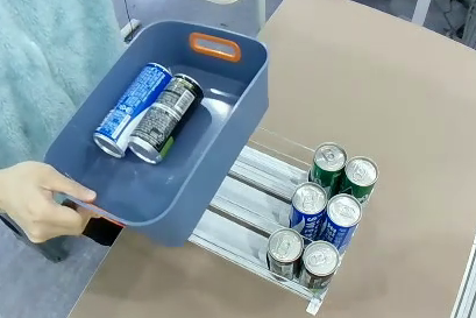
To pick up the dark can @ (284,244), how wide is it across? [metres] A rough figure will do. Reply in plain English. -> Around 0.05 metres, I'd say.
What distance separates the dark can @ (284,244) from the blue can @ (112,136)? [metres] A rough figure will do. Reply in plain English. -> 0.28 metres
